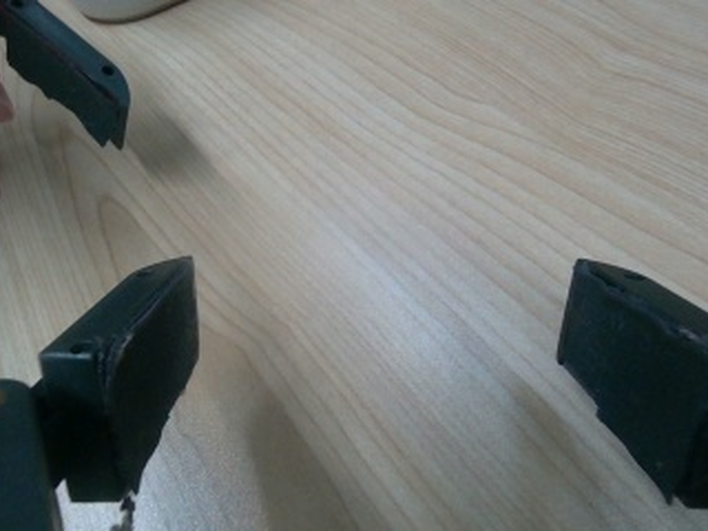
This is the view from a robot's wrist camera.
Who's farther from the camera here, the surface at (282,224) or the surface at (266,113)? surface at (266,113)
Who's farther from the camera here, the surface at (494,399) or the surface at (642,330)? surface at (494,399)
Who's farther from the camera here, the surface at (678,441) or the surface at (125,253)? surface at (125,253)
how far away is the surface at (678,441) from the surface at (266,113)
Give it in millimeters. 162
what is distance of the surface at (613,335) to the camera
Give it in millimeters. 81
